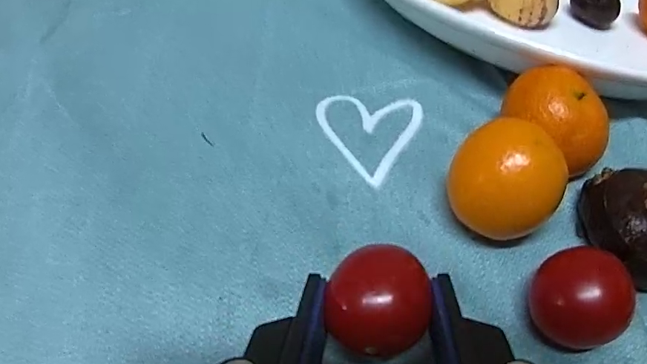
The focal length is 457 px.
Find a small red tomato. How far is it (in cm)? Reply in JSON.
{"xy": [378, 309], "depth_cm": 10.5}
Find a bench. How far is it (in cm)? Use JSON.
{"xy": [116, 113], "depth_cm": 17.7}
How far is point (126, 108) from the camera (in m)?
0.179
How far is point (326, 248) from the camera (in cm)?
14.4
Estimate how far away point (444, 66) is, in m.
0.210
